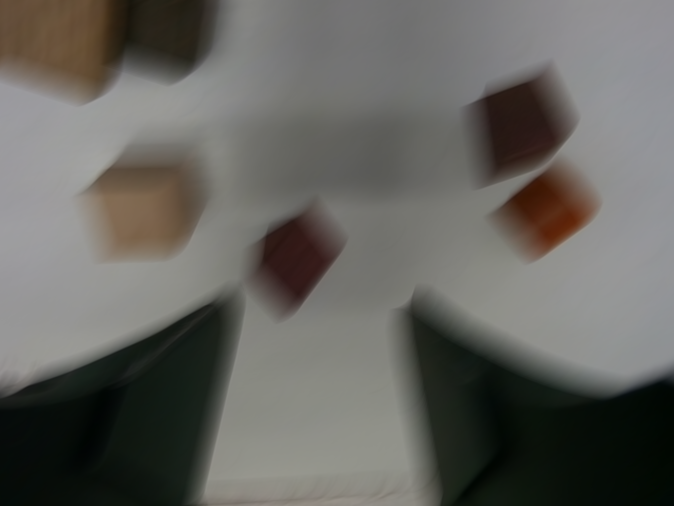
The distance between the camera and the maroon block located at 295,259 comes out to 19 cm.
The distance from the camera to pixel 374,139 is 18 cm.
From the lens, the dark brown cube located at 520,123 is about 17 cm away.
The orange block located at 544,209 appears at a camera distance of 19 cm.
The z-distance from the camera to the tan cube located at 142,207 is 16 cm.
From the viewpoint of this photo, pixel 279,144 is 18 cm away.
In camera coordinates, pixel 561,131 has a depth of 16 cm.
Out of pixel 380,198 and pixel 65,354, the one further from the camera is pixel 65,354.
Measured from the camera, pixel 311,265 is 19 cm away.
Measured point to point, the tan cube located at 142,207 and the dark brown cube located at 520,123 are 15 cm apart.
